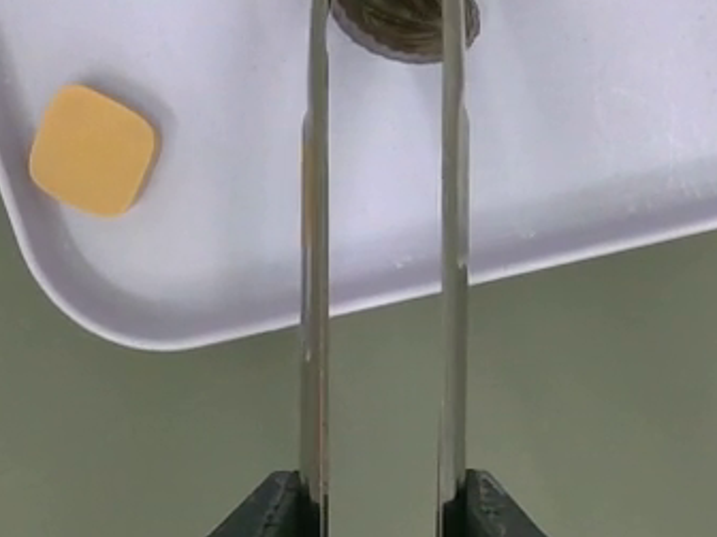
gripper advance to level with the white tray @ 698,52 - 11.1 centimeters.
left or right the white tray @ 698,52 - Right.
